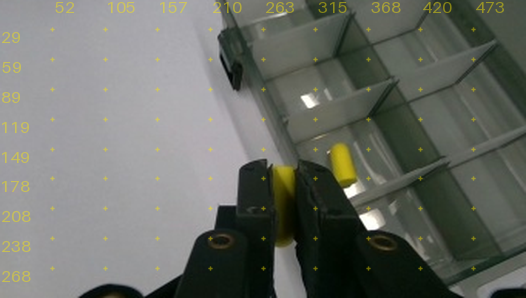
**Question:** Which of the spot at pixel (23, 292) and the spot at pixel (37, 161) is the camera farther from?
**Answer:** The spot at pixel (37, 161).

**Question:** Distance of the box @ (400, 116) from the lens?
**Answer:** 7.1 inches.

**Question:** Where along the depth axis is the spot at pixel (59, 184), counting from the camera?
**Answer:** 7.6 inches.

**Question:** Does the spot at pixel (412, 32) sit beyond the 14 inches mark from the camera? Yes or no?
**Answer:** No.

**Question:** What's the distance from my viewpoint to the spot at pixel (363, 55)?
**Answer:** 7.6 inches.

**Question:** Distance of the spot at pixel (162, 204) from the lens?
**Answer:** 7.5 inches.

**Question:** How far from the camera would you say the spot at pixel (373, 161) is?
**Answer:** 8.0 inches.

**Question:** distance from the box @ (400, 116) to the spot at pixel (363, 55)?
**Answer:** 1.6 inches.

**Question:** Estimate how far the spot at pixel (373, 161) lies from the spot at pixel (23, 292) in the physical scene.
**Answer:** 8.3 inches.

